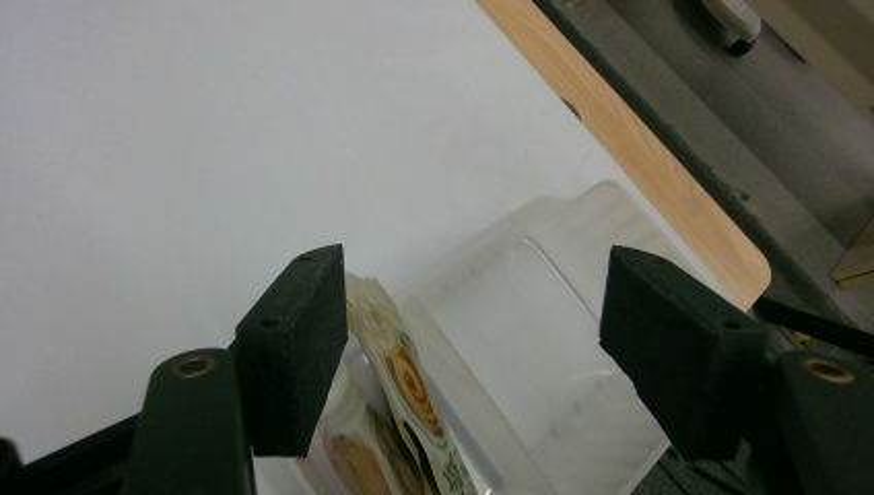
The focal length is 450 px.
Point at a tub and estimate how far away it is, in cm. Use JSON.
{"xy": [547, 361], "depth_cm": 31.3}
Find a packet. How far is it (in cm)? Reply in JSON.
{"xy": [398, 413], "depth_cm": 12.9}
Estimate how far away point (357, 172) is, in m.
0.335
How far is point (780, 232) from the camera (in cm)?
128.8
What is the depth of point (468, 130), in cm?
37.6
